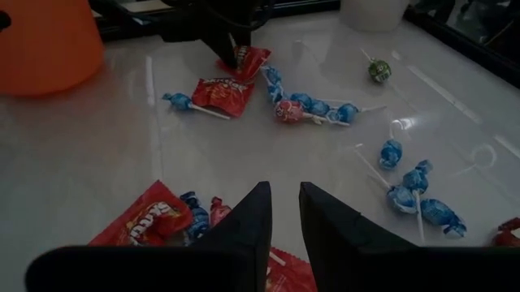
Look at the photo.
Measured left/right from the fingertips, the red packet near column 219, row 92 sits 6.4cm left.
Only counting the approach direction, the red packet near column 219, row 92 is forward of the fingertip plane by 23.7cm.
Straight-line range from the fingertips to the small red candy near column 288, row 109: 20.4cm.
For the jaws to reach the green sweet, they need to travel 14.9cm right, 2.7cm up and 27.6cm forward.
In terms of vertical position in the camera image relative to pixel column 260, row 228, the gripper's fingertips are further up.
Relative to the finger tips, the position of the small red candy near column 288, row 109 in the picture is higher.
